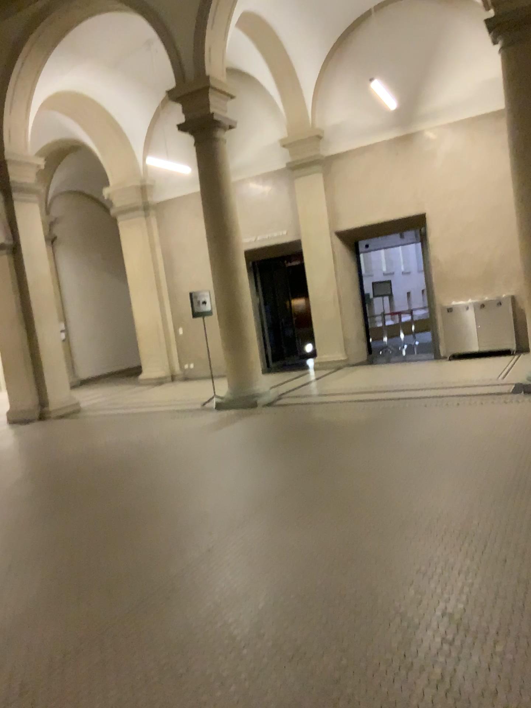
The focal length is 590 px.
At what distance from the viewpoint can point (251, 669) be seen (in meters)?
2.34

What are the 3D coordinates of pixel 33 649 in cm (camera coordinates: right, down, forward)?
(-105, 139, 270)

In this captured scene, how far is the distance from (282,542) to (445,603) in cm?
113

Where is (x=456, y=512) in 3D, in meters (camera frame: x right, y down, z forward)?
(1.17, 1.01, 3.60)

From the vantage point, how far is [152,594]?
3074mm

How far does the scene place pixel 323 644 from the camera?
243cm

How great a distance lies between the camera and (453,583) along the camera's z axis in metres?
2.78

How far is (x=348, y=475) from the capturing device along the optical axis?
15.0 feet

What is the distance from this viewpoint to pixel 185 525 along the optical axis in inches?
157

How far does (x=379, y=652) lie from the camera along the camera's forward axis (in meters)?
2.32

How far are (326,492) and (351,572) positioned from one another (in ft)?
4.16

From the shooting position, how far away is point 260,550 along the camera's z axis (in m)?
3.43

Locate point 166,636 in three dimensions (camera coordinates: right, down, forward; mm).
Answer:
(-442, 1303, 2660)

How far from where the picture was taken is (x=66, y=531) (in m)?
4.22
